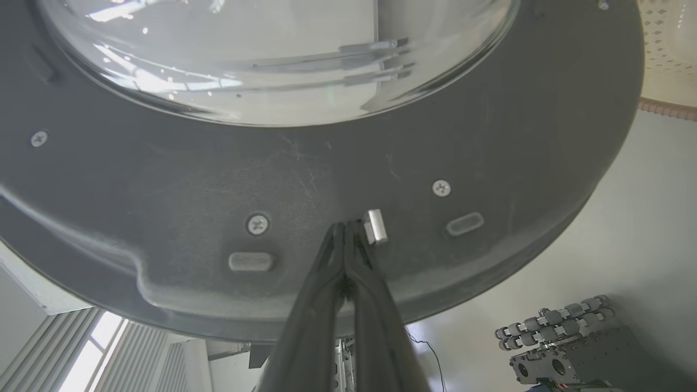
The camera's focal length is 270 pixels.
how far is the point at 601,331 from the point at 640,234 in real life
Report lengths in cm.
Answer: ~16.9 cm
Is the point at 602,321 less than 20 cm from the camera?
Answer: no
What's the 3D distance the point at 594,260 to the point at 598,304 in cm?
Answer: 7.5 cm or so.
